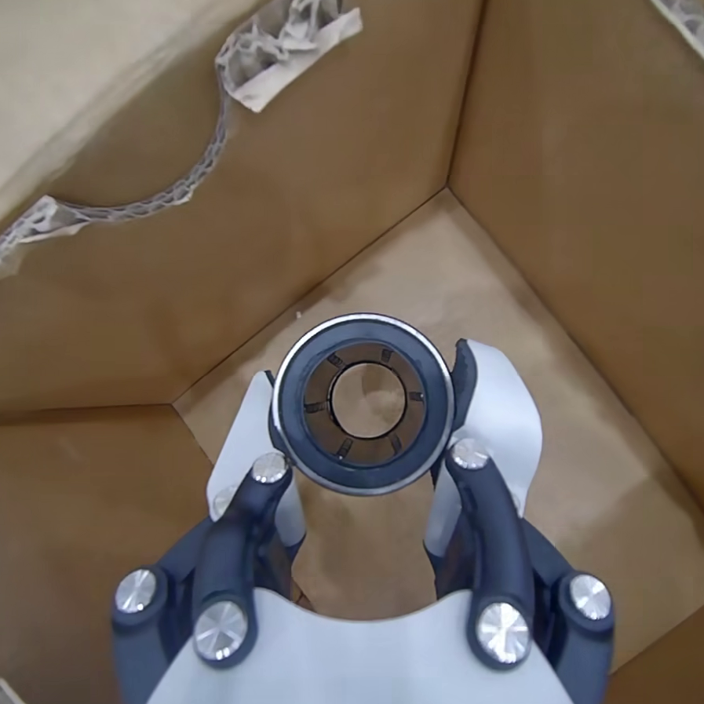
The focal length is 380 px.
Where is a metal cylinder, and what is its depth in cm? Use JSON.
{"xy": [293, 406], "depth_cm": 10.0}
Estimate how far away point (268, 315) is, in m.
0.215
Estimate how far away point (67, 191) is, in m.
0.085
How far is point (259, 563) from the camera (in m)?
0.073
